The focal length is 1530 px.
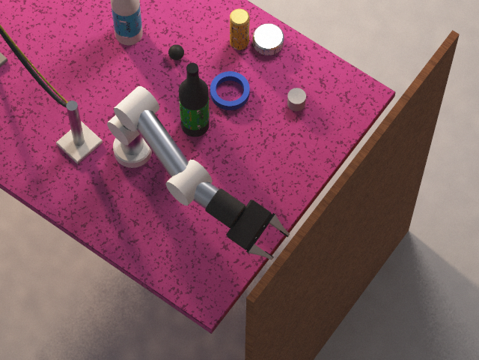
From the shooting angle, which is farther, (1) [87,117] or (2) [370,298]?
(2) [370,298]

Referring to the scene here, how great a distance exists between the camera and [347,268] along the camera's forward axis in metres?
4.219

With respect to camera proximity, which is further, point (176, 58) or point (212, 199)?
point (176, 58)

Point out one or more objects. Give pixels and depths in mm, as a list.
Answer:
- can [268,39]: 4144 mm
- cylinder [296,99]: 4058 mm

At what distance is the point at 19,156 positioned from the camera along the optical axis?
402.7 centimetres

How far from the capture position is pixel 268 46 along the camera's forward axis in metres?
4.135

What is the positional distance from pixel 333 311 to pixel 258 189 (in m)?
0.599

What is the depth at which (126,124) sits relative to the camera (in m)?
3.772

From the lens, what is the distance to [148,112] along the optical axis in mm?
3740

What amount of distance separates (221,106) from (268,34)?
0.802ft

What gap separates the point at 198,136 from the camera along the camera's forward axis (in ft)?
13.296

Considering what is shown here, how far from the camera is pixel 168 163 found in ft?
12.154

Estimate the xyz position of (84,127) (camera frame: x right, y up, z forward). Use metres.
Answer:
(-0.409, 0.138, 4.048)

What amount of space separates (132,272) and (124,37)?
2.199ft

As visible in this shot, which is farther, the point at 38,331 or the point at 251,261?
the point at 38,331

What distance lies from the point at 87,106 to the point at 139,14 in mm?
283

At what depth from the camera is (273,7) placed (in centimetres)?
513.5

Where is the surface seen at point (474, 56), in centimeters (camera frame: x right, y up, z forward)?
(77.8, 40.7, 505.6)
